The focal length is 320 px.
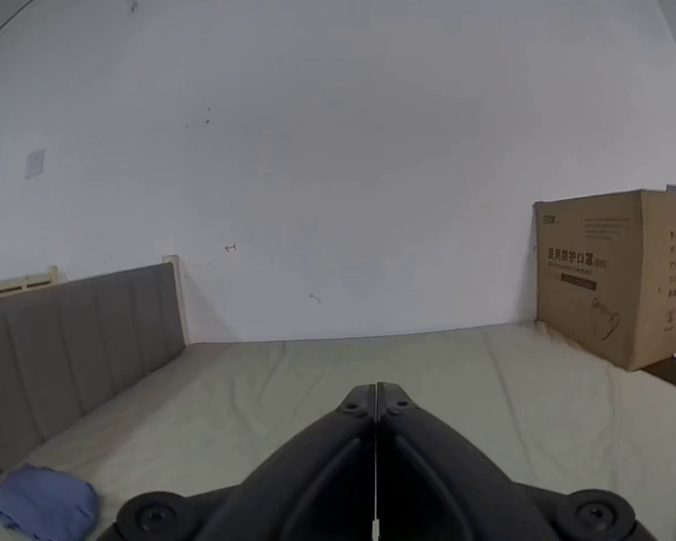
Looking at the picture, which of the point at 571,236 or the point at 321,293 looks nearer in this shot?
the point at 571,236

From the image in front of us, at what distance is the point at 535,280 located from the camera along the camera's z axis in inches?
46.85

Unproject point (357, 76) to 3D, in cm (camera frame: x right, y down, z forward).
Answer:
(6.4, -78.5, 114.0)

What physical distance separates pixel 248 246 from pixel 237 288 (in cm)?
18.1

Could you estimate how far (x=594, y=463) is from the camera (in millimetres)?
365

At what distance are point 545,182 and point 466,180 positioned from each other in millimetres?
371

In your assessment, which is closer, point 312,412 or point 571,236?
point 312,412

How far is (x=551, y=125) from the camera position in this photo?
1089 millimetres

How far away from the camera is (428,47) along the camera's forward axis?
3.590ft

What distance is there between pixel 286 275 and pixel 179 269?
1.604 ft

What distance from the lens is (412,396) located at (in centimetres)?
74.1

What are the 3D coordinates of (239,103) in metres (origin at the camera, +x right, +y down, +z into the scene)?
(-0.428, -0.691, 1.191)

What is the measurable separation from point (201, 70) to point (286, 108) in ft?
1.57

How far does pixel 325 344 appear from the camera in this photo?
3.937 feet

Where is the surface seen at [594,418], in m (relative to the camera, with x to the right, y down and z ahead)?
(0.529, 0.326, 0.482)

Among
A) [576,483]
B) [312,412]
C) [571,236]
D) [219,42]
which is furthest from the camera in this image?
[219,42]

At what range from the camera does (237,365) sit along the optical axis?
3.407ft

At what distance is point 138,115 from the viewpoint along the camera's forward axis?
3.994 ft

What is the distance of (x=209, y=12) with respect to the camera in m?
1.14

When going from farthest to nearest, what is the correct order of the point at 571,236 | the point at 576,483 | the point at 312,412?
the point at 571,236 → the point at 312,412 → the point at 576,483

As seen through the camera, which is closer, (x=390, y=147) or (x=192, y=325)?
(x=390, y=147)

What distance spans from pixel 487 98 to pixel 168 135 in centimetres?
138.9

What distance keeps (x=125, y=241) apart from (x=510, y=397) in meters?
1.60
